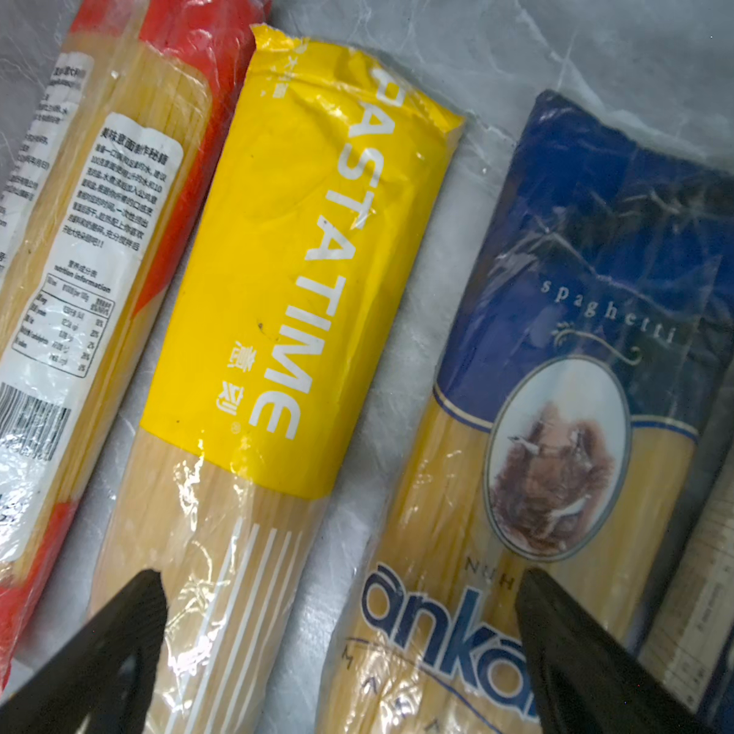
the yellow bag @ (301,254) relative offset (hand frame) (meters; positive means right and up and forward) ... [-0.013, 0.053, 0.077]
